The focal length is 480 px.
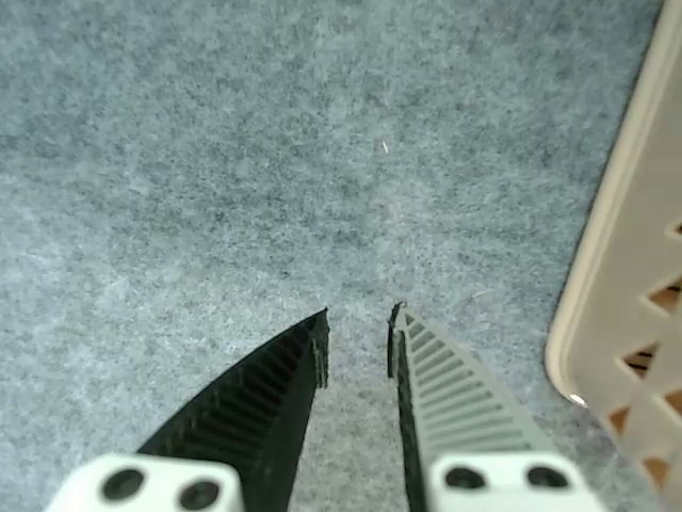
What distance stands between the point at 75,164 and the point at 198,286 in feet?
0.146

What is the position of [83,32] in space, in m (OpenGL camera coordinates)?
(-0.062, 0.054, -0.117)

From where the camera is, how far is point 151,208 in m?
0.128

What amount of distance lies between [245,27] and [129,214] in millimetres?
57

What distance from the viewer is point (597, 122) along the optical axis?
118mm

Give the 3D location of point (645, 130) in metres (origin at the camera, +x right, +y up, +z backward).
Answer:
(0.071, 0.030, -0.113)

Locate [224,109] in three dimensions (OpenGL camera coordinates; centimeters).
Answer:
(-2.9, 3.7, -12.0)

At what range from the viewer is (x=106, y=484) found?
0.232 ft

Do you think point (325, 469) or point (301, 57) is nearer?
point (301, 57)

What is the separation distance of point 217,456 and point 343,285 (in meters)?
0.060

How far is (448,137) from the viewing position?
0.120m

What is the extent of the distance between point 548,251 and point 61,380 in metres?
0.144

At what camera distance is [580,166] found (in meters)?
0.121

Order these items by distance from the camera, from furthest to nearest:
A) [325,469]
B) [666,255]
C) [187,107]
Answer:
[325,469], [187,107], [666,255]

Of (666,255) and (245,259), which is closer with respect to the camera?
(666,255)

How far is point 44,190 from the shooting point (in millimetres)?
128

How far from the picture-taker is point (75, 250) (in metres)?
0.132

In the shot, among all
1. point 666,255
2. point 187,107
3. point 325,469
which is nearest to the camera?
point 666,255

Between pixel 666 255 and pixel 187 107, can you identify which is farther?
pixel 187 107

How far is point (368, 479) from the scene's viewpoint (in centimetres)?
14.9

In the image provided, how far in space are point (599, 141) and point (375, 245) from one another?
61 millimetres

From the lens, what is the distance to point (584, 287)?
124 mm

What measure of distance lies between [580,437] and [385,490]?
6.0 centimetres
